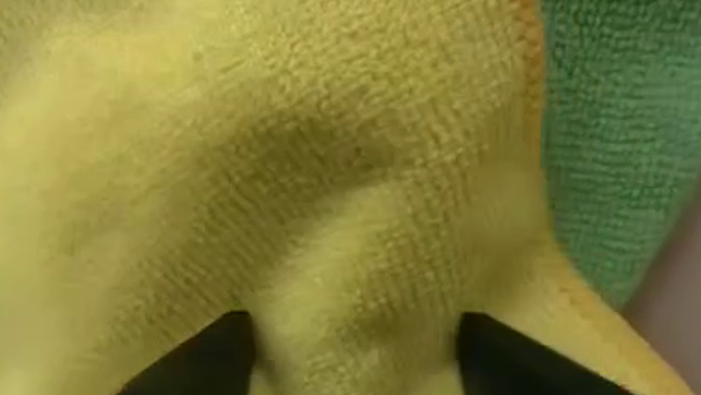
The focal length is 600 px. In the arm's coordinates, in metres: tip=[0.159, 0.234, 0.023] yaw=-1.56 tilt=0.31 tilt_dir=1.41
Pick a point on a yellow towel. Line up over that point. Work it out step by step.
Yellow towel: pixel (360, 364)
Where the gripper would land: (363, 343)
Offset right in the image ~ 0.001 m
Offset up in the image ~ -0.001 m
Image right, in the arm's axes = (cos(yaw), sin(yaw)) = (cos(-1.56), sin(-1.56)) = (0.011, -1.000)
Image up, in the arm's axes = (-sin(yaw), cos(yaw)) = (1.000, 0.011)
Move = offset right * image right + offset up * image up = 0.001 * (0.011, -1.000) + (-0.001) * (1.000, 0.011) = (-0.001, -0.001) m
New position = tip + move = (0.159, 0.234) + (-0.001, -0.001) = (0.158, 0.233) m
Length of the move = sqrt((-0.001)**2 + (-0.001)**2) = 0.001 m
Lined up to begin with (within 0.02 m)? 0.001 < 0.02, so yes
